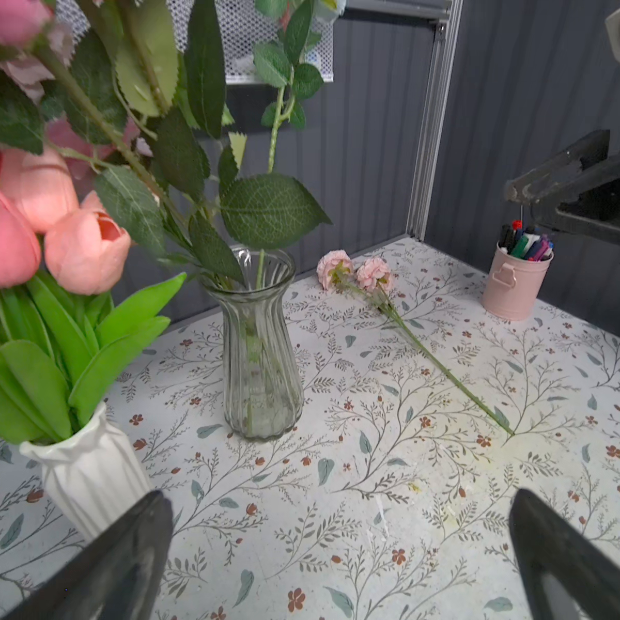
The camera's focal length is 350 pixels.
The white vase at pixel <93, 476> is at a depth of 249 millimeters.
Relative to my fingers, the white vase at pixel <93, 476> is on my left.
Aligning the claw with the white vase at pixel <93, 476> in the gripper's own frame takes 175 millimeters left and 125 millimeters down.
